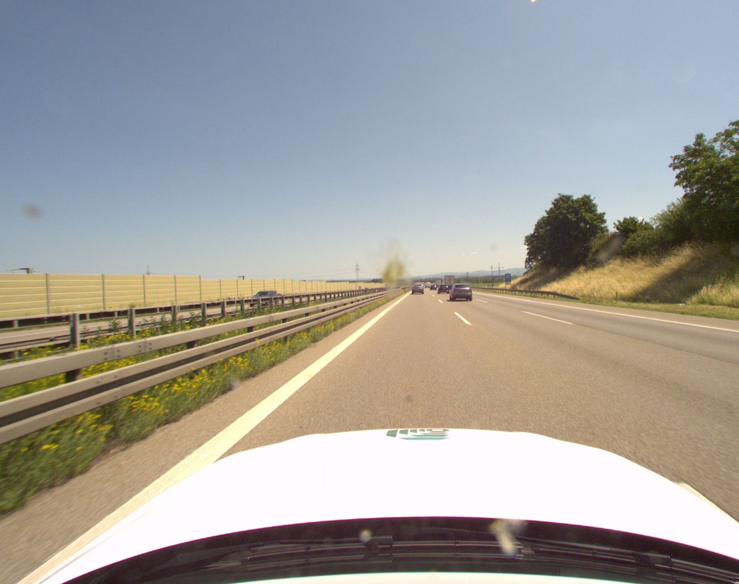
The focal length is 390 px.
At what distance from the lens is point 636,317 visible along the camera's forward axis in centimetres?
1494

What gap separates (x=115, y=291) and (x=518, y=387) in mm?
41315

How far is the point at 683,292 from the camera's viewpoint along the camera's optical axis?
73.0 feet

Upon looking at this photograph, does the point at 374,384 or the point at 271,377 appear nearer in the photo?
the point at 374,384

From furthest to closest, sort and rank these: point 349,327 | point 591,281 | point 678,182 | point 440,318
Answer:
1. point 591,281
2. point 678,182
3. point 440,318
4. point 349,327

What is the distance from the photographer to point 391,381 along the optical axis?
19.6 feet

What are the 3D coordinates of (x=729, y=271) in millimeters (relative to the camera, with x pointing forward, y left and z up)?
(21202, -22078, 1242)

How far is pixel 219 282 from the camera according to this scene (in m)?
56.5

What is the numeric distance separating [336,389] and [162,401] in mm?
2152

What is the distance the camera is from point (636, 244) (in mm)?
37101

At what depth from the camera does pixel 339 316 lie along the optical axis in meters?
15.6

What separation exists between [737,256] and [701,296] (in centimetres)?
633

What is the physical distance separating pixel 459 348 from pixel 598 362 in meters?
3.01

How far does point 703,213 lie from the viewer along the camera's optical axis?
952 inches

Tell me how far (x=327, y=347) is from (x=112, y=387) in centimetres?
565

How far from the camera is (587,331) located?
11003 mm

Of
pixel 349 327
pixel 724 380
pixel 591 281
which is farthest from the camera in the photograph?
pixel 591 281

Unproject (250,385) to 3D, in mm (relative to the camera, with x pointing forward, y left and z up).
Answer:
(6156, 1753, -1400)

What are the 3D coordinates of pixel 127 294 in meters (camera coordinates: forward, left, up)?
(39.76, 22.65, -0.16)

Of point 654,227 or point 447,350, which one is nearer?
point 447,350

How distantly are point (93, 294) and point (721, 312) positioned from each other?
43676mm

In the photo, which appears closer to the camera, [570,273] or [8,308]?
[8,308]

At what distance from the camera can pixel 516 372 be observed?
627 cm
